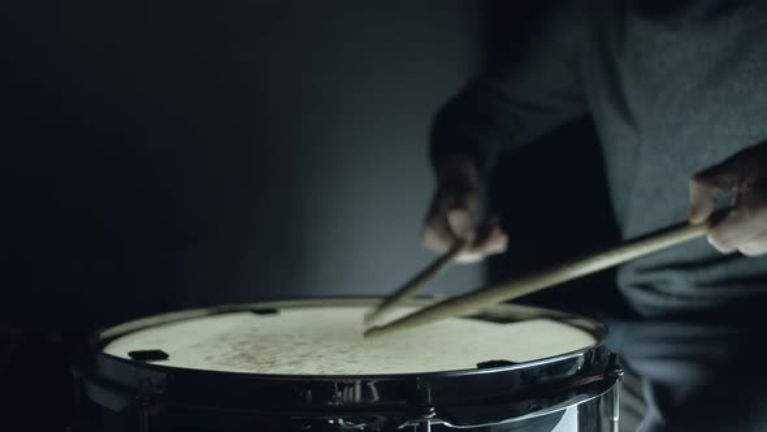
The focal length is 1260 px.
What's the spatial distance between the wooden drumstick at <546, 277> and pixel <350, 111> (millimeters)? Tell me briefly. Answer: The wooden drumstick at <546, 277> and pixel <350, 111> sit about 479 mm from each other.
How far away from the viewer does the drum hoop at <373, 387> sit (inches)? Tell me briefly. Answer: Relative to the camera, the drum hoop at <373, 387> sits at a depth of 31.1 in.
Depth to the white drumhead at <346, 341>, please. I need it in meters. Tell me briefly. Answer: From the viewpoint of this photo, the white drumhead at <346, 341> is 0.968 m away.
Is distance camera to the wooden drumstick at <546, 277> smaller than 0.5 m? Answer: no
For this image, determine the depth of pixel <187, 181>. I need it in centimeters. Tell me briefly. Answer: Pixel <187, 181> lies at roughly 125.9 cm from the camera.
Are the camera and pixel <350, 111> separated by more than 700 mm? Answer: yes
